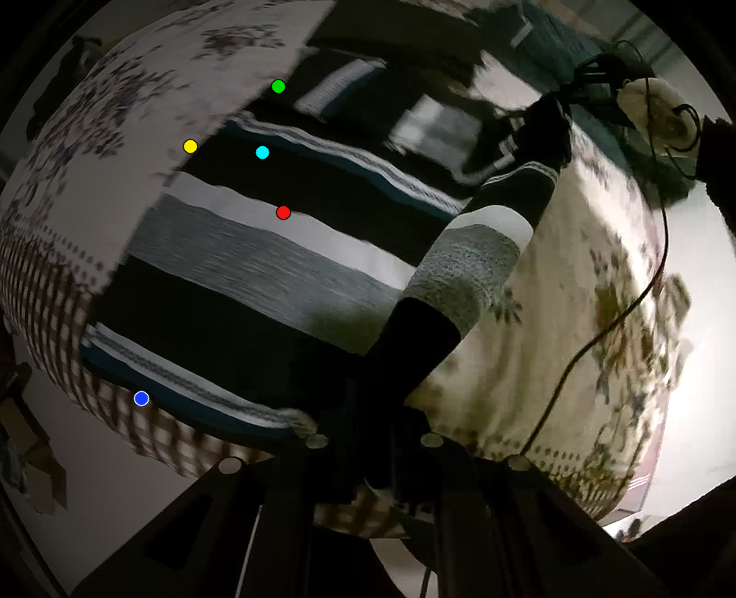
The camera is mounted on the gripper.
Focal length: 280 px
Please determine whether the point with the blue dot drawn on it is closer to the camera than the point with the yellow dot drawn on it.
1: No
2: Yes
2: Yes
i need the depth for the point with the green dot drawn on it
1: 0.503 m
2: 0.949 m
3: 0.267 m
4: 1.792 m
3: 0.267 m
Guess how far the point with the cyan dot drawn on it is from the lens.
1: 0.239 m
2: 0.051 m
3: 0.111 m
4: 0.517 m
1: 0.239 m
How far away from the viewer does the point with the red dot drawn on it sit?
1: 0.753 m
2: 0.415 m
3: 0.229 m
3: 0.229 m
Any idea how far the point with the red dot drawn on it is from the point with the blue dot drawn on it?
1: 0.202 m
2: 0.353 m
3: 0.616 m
1: 0.202 m
